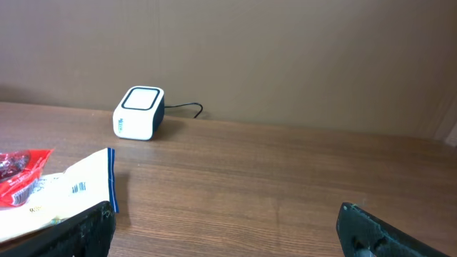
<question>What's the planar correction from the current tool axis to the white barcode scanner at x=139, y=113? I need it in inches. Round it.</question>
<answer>Move 7 in to the left and 4 in down.</answer>
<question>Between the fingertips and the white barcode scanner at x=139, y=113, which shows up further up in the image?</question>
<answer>The white barcode scanner at x=139, y=113 is further up in the image.</answer>
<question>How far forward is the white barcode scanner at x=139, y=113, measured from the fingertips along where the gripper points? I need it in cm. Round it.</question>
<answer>Looks like 39 cm.</answer>
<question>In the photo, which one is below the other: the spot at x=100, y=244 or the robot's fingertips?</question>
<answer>The spot at x=100, y=244 appears below the robot's fingertips in the photo.</answer>
